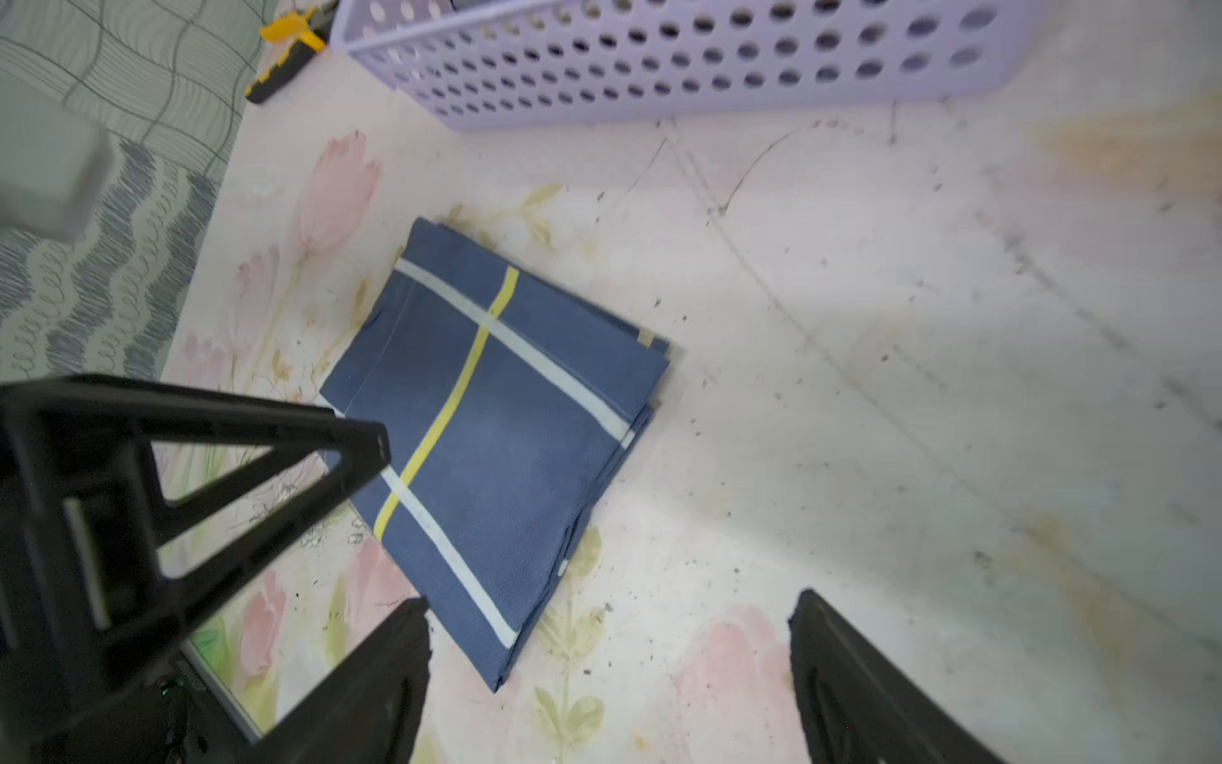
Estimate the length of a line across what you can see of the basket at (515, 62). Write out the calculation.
Physical size ~ 31.9 cm
Edges: (361, 64), (1018, 64)
Size in pixels = 1018 - 361 = 657 px
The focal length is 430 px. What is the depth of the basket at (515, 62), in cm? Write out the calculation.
Distance = focal length * physical size / size in pixels = 430 * 31.9 / 657 = 20.9 cm
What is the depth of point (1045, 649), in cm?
13.4
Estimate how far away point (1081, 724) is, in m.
0.128
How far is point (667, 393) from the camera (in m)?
0.207
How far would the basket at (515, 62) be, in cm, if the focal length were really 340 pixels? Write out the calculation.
Distance = focal length * physical size / size in pixels = 340 * 31.9 / 657 = 16.5 cm
